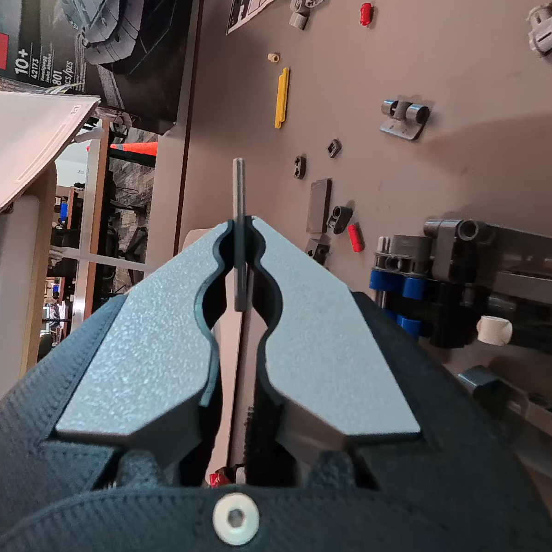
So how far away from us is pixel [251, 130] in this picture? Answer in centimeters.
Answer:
31.8 cm
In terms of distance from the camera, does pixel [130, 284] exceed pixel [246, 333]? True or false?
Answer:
True
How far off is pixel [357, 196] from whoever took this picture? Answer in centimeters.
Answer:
20.7 cm
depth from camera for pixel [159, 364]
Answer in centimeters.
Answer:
7.4 cm
